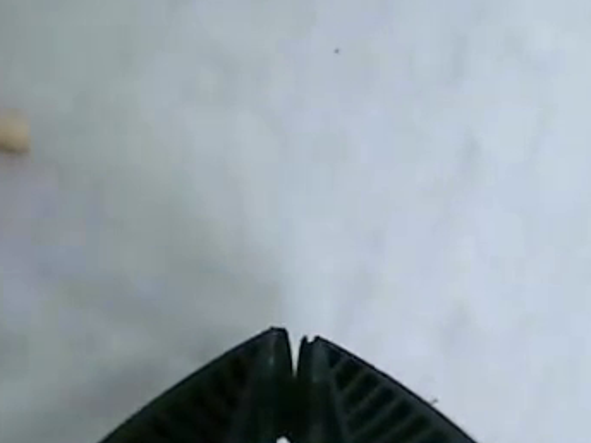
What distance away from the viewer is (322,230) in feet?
0.516

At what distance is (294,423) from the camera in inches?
5.00

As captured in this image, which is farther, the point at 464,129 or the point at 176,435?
the point at 464,129

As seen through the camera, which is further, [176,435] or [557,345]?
[557,345]

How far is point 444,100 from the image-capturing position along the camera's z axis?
6.41 inches

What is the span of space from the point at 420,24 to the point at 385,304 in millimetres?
58

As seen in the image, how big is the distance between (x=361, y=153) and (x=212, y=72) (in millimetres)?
33

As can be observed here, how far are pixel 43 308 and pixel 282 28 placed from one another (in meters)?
0.070

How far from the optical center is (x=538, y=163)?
6.65 inches

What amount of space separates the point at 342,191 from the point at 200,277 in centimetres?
3.3

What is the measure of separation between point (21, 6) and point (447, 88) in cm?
8.3

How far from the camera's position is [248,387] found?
0.386 ft

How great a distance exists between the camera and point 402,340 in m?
0.163

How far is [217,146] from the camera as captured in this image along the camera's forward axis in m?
0.151

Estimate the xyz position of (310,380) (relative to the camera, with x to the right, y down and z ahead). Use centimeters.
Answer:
(0.2, 2.6, 12.3)

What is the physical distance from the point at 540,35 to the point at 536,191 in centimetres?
3.4

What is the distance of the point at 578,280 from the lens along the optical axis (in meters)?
0.174

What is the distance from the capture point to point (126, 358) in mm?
150

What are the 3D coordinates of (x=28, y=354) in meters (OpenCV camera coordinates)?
(-0.049, 0.025, 0.146)

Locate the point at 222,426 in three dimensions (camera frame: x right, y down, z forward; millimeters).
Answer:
(-10, 29, 110)
